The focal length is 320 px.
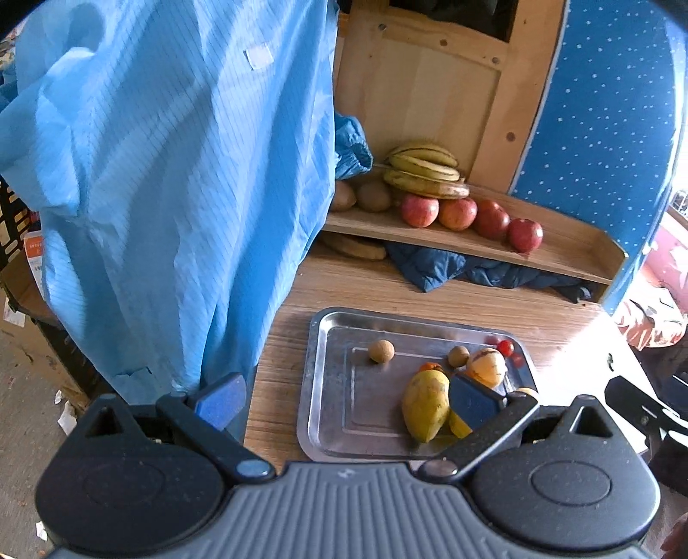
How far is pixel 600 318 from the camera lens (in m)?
0.520

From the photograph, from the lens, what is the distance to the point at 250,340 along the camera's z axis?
13.19 inches

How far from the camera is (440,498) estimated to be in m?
0.050

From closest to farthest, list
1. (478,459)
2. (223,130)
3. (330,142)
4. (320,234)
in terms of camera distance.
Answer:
(478,459) < (223,130) < (330,142) < (320,234)

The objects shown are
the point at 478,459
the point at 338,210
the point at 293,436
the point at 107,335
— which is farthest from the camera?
the point at 338,210

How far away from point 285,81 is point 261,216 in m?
0.147

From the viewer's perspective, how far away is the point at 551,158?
469 millimetres

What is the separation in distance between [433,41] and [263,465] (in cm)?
55.6

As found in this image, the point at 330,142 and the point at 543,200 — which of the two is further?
the point at 543,200

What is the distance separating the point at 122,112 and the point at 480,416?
11.29 inches

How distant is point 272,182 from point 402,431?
28.9 centimetres

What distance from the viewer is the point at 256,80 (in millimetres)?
202

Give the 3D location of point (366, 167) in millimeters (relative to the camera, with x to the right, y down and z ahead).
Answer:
(31, -204, 467)

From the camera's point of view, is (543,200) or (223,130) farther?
(543,200)

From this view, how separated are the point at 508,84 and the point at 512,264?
0.327m

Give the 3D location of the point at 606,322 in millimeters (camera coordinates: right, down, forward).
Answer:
(557, 54, 514)

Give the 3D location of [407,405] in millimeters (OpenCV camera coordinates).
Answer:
(59, 104, 292)

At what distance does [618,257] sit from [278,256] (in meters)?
0.693

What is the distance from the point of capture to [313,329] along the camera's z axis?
36.6 centimetres

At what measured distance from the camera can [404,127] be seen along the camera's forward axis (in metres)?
0.473

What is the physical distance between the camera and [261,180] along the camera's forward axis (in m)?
0.306

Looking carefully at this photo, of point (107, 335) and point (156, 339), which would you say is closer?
point (156, 339)

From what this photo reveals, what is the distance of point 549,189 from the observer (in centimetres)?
51.4
